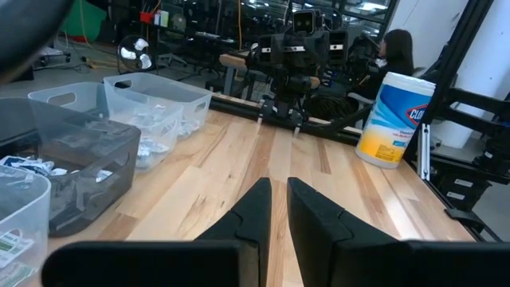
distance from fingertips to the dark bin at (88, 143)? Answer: 35.7 centimetres
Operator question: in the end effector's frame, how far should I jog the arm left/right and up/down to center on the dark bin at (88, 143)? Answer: 25.1 centimetres left, 6.5 centimetres down
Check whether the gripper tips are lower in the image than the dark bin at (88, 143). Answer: yes
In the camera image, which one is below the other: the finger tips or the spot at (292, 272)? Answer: the spot at (292, 272)
